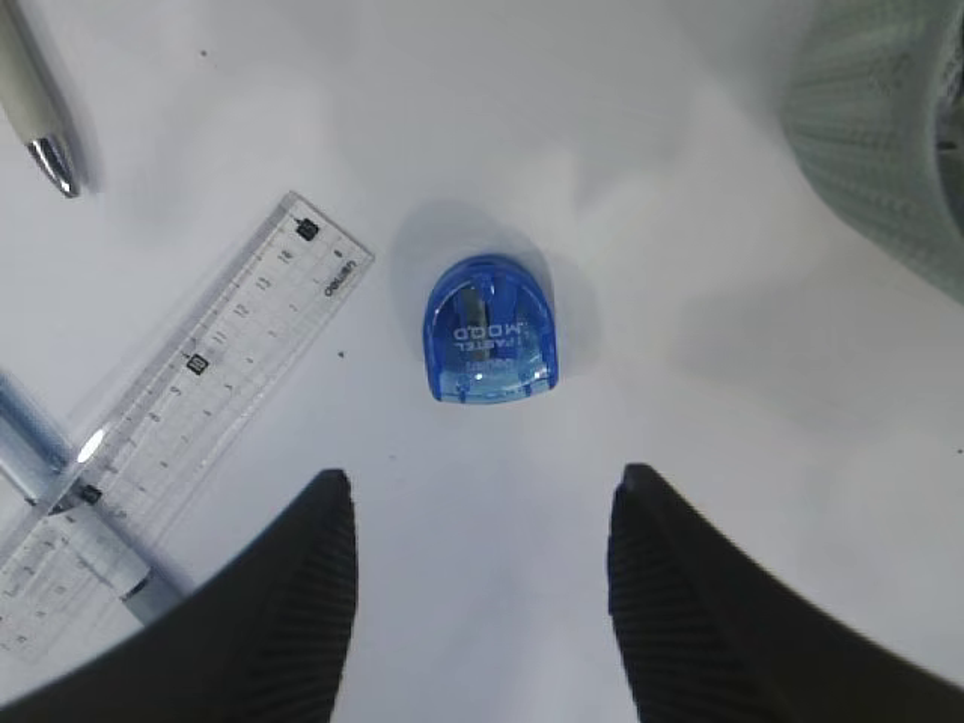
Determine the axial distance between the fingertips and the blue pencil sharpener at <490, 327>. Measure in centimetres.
8.0
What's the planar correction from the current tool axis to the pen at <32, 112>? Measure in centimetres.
left: 11.2, up: 4.6
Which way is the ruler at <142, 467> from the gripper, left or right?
left
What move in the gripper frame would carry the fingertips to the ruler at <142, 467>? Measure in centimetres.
left: 9.9, down: 5.6, forward: 9.0
